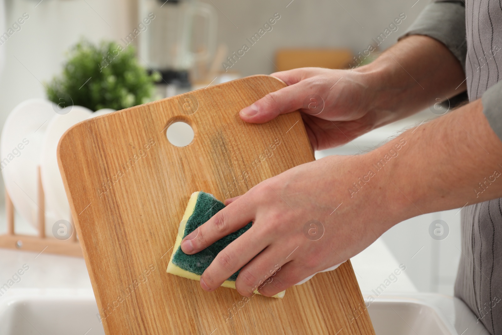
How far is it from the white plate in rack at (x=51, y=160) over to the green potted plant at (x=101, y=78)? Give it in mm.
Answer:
That's roughly 356 mm.
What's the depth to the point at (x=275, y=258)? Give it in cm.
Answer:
About 53.1 cm.
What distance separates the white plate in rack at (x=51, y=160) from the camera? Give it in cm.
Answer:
Estimated at 80.0 cm.
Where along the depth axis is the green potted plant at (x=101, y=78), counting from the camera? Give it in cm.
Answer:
111.2 cm or so.
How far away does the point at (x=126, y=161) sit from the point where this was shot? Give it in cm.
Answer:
The point at (x=126, y=161) sits about 58.8 cm away.
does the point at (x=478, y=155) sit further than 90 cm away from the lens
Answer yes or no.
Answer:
no
